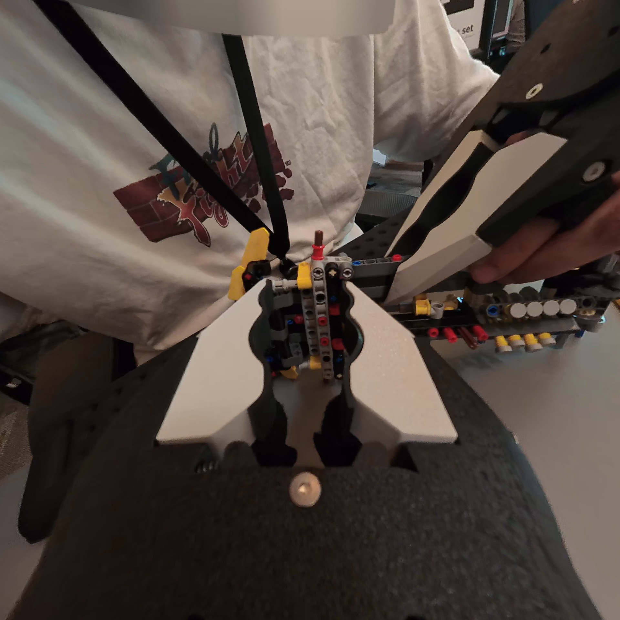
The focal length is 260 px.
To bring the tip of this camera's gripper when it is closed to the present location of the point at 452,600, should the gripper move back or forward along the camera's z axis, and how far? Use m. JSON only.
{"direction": "back", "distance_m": 0.115}

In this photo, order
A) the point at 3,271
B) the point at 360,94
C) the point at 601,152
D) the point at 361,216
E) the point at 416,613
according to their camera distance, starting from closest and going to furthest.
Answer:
1. the point at 416,613
2. the point at 601,152
3. the point at 3,271
4. the point at 360,94
5. the point at 361,216

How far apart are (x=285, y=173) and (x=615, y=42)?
0.22 m

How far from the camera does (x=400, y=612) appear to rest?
0.121 feet

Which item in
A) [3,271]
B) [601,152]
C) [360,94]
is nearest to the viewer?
[601,152]

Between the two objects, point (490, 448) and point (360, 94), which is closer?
point (490, 448)

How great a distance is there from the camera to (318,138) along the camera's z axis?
259mm

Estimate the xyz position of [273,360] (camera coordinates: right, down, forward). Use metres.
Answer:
(-0.025, 0.034, 0.176)

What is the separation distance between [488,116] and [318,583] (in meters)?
0.19

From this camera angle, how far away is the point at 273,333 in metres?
0.16

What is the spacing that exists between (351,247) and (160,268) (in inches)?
7.97

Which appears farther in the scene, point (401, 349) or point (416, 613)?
point (401, 349)

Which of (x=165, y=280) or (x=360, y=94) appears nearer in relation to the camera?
(x=165, y=280)

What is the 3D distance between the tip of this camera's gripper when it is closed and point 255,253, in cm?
3.8

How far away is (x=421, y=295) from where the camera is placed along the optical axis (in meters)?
0.16

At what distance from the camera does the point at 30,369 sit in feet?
4.88

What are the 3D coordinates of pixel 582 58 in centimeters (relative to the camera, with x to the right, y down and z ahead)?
(10.1, -9.3, 9.7)

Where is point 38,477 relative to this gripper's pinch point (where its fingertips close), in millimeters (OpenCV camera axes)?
(-191, 134, 32)

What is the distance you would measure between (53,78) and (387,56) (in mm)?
277

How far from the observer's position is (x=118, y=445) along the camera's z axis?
0.06 m

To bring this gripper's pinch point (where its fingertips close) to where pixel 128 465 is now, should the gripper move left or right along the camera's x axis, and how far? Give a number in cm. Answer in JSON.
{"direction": "left", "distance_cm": 3.9}

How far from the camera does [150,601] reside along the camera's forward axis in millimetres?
38

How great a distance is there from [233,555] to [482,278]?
0.15 meters

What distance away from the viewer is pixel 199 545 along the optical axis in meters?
0.04

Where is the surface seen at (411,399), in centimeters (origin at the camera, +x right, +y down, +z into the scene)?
(2.8, 2.5, 7.1)

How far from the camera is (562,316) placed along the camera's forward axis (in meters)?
0.16

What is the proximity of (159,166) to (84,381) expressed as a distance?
0.27 m
